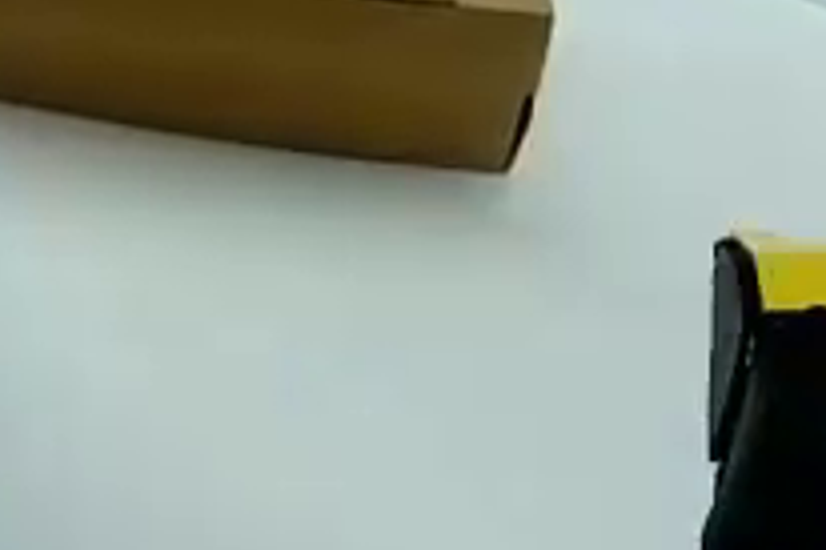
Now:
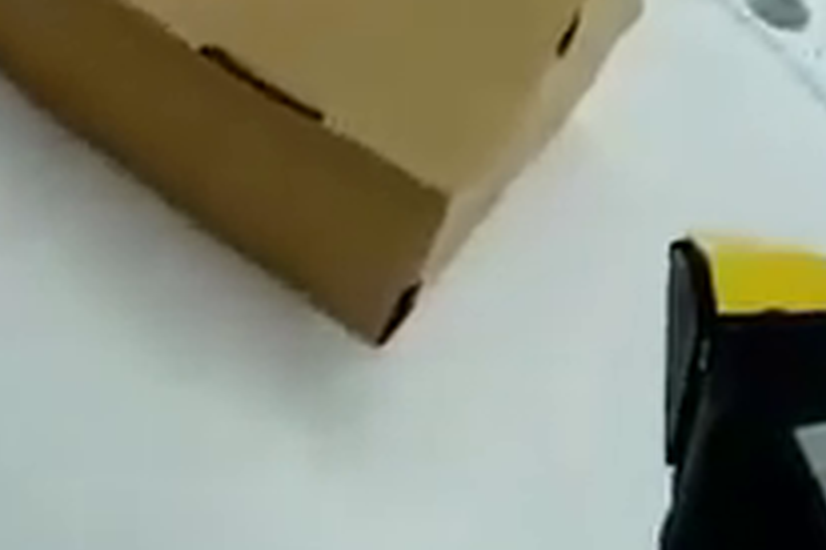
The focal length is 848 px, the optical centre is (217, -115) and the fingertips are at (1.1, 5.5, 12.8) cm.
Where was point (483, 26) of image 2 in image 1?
out of view
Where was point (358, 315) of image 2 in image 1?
[484, 153]
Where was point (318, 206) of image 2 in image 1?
[441, 82]
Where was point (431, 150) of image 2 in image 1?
out of view
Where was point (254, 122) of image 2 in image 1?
[381, 40]
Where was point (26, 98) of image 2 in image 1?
[136, 127]
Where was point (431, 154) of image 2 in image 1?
out of view
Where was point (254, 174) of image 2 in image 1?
[382, 82]
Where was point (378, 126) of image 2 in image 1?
out of view
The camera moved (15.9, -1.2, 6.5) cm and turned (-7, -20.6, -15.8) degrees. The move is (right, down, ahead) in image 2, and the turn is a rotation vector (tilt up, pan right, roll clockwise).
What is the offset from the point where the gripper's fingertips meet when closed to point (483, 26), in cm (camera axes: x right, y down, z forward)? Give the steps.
Same point in image 1: out of view, so can't triangulate
Estimated depth ~ 24.0 cm
Right of the camera ~ 7.9 cm
Down from the camera ~ 4.2 cm
Offset = (right, down, depth) - fingertips = (7.9, 4.2, 24.0) - (1.1, 5.5, 12.8) = (6.8, -1.3, 11.2) cm
Between the fingers? no
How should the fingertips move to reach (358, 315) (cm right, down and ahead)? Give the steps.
Same point in image 1: (484, 153)
Lens distortion: noticeable, but triangulation still works here
With the camera's turn undone = (484, 153) rotated by (7, 20.6, 15.8) degrees = (767, 197)
Parallax in x = 767 - 358 = 409 px
Pixels from centre = 767 - 217 = 550 px
Depth = (focal length * move right - pixels from centre * move ahead) / parallax = (848 * 15.9 - 550 * 6.5) / 409 = (13483.2 - 3575) / 409 = 9908.2 / 409 = 24.2 cm
Right of the camera ~ 4.5 cm
Down from the camera ~ 13.6 cm
Offset = (right, down, depth) - fingertips = (4.5, 13.6, 24.2) - (1.1, 5.5, 12.8) = (3.4, 8.1, 11.4) cm
Between the fingers? no
